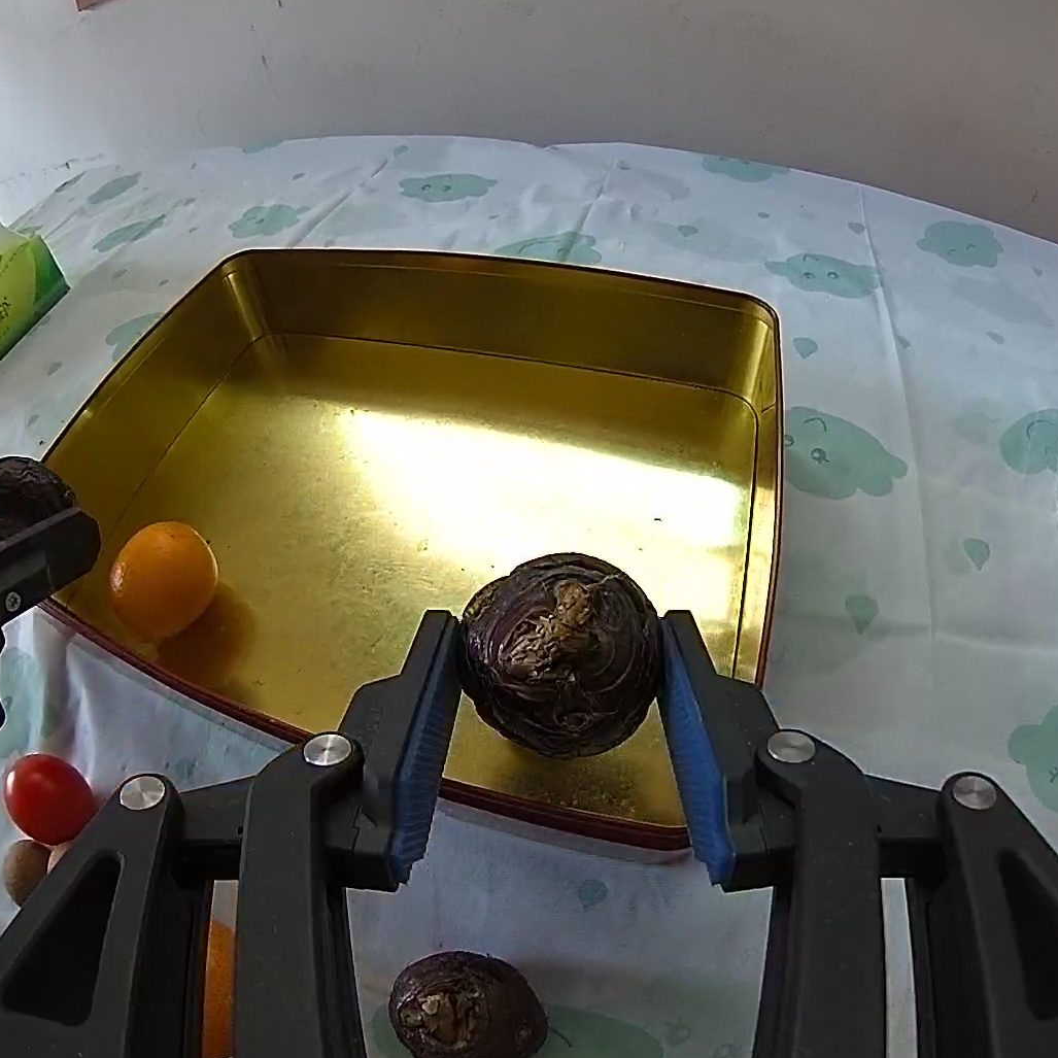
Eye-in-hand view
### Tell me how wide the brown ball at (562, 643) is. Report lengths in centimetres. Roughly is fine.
4 cm.

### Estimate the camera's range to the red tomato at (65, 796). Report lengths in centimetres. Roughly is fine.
12 cm.

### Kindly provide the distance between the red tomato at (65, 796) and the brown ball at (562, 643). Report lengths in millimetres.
162 mm.

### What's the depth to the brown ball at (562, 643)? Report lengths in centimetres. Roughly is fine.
10 cm.

